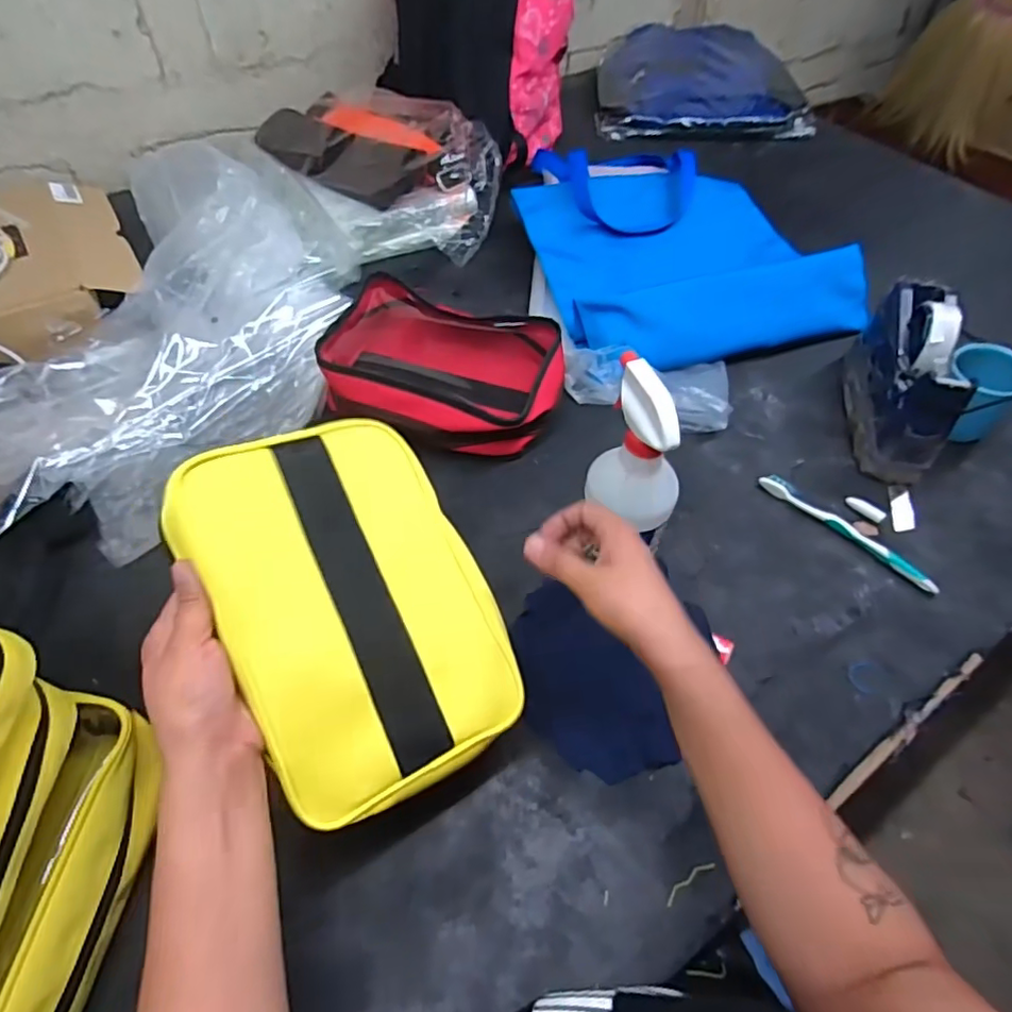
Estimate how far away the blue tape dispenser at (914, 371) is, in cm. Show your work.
Edge pixels: (956, 293), (858, 469)
Actual size ≈ 21.5 cm
Apparent size = √((956 - 858)² + (469 - 293)²) = 201 px
Focal length ≈ 590 px
Depth = focal length · actual size / apparent size = 590 · 21.5 / 201 = 63.1 cm
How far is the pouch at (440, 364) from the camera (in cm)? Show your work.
Edge pixels: (318, 341), (556, 405)
Actual size ≈ 27.5 cm
Apparent size = √((556 - 318)² + (405 - 341)²) = 246 px
Depth = focal length · actual size / apparent size = 590 · 27.5 / 246 = 66.0 cm
